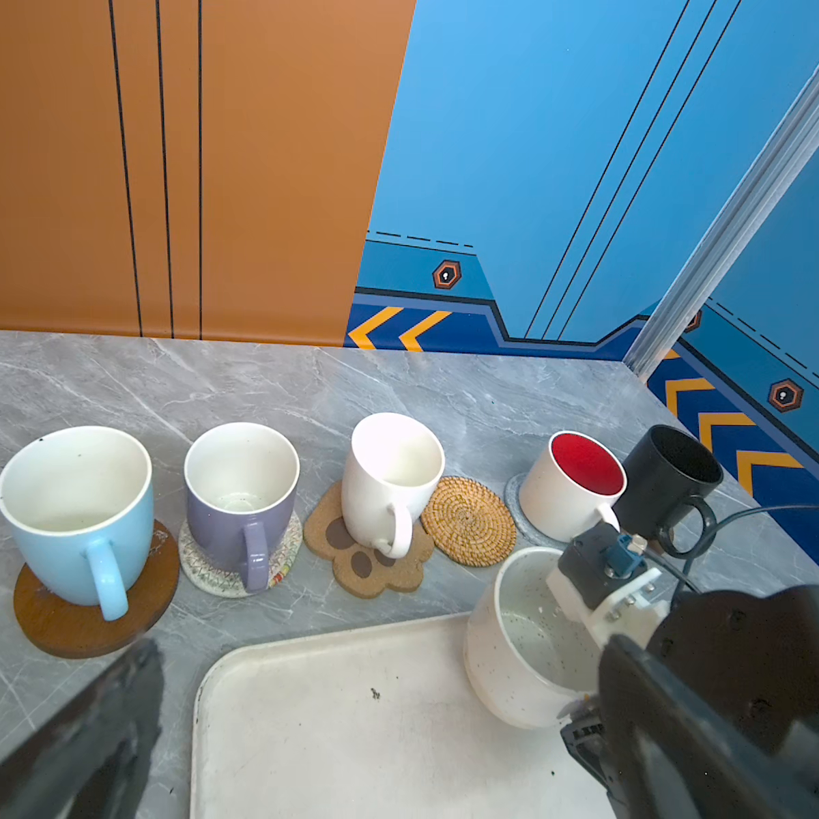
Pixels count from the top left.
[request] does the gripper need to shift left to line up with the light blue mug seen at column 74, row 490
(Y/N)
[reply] Y
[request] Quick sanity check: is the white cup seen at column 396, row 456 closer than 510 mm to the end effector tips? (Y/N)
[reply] Y
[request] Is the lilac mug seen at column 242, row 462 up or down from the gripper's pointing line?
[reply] down
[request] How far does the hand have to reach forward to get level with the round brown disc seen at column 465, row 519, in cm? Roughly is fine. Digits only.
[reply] 32
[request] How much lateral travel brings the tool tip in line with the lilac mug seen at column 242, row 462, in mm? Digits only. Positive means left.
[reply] 121
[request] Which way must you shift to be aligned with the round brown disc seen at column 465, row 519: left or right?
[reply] right
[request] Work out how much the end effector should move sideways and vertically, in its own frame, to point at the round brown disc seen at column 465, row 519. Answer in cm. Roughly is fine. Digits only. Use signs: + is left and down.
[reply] -9, 24
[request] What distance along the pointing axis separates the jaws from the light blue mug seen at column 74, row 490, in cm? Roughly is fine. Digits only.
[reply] 21
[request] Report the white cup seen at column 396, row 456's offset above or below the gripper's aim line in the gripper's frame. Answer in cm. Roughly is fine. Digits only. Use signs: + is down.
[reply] 15
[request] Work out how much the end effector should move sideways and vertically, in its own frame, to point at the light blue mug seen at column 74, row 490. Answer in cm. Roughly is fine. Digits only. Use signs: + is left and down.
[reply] 22, 12
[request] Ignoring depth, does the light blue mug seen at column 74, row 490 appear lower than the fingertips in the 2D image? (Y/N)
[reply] N
